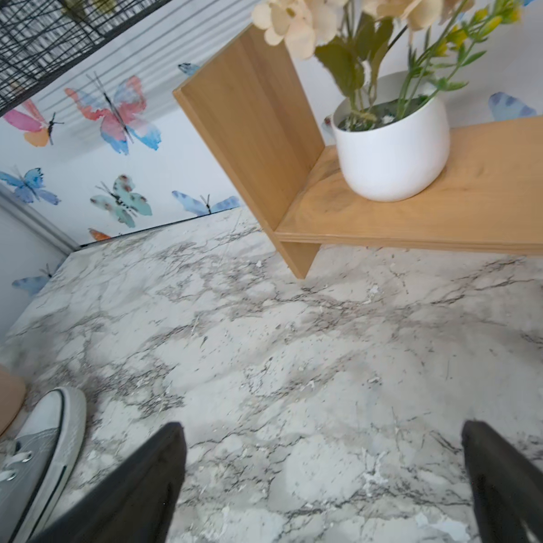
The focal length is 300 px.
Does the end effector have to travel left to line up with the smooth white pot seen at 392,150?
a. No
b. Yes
a
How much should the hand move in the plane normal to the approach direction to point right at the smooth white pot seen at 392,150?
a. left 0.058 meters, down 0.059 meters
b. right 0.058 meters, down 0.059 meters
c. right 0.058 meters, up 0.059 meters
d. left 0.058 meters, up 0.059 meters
c
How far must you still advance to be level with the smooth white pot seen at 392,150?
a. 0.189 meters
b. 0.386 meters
a
